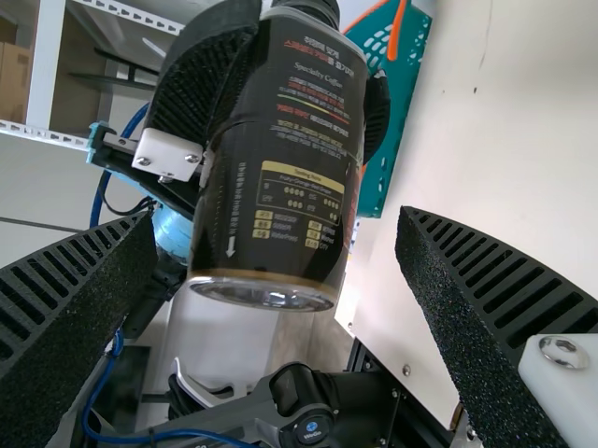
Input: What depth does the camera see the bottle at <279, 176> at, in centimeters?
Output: 13.7 cm
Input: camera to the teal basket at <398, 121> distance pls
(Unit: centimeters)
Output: 56.5 cm
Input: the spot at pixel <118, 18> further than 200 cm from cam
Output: no
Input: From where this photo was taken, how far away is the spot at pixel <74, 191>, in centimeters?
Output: 245.7 cm
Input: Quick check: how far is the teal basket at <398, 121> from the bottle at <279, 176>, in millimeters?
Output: 478 mm
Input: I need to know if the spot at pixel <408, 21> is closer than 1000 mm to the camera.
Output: yes
